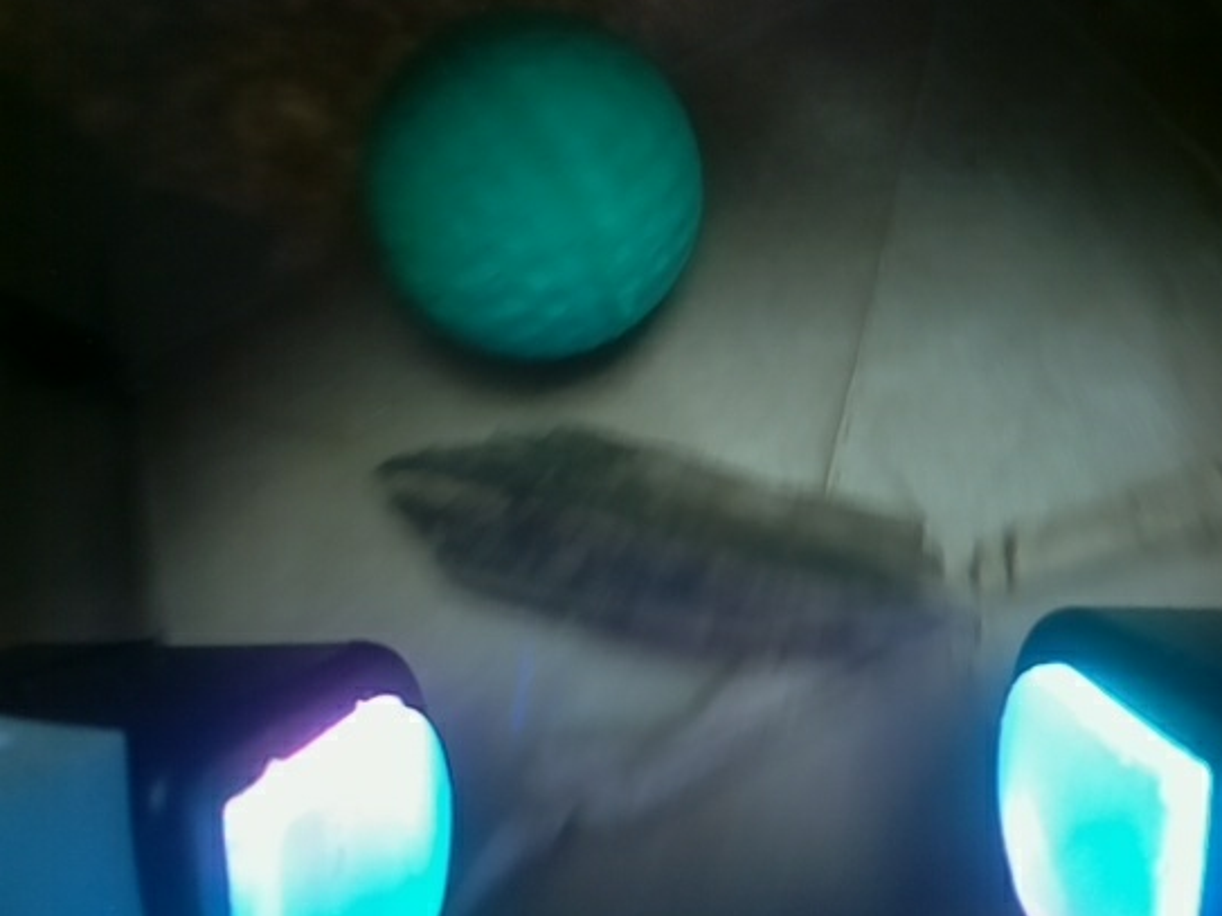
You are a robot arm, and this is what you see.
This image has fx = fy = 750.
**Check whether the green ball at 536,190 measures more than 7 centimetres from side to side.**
No

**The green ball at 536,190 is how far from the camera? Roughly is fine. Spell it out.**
Seven centimetres

